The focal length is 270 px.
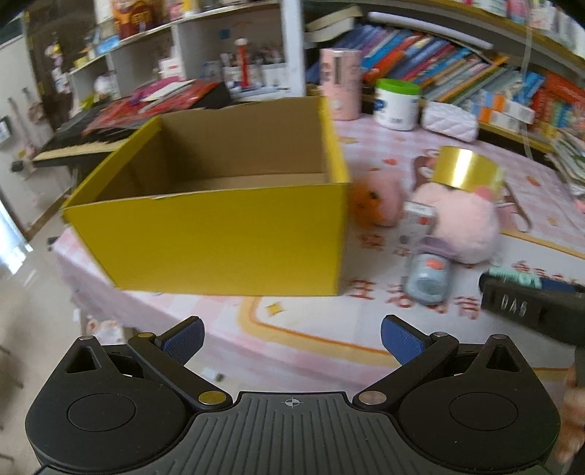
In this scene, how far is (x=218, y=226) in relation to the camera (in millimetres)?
186

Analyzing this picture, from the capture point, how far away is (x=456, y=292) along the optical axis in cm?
23.9

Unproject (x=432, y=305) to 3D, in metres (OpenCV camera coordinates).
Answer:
(0.131, 0.050, 0.232)

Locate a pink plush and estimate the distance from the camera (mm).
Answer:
[463, 226], 226 mm

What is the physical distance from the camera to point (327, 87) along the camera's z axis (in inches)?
20.06

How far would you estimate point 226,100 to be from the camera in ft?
2.266

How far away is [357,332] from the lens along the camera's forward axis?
221mm

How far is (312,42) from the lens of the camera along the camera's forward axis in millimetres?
543

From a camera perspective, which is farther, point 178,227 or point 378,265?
point 378,265

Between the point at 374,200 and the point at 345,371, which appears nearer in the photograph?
the point at 345,371

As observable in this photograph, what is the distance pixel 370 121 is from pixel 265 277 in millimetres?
487

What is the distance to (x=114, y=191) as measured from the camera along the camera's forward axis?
0.247 meters

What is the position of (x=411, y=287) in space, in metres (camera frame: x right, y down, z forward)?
(0.104, 0.031, 0.225)

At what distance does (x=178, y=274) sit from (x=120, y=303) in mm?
159

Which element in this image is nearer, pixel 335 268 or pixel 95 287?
pixel 335 268

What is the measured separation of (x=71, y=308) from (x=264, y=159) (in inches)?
57.62

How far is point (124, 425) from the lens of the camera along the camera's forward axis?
0.043 metres

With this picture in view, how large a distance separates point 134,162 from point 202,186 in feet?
0.401

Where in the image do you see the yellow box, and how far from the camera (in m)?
[219, 204], 0.171 m
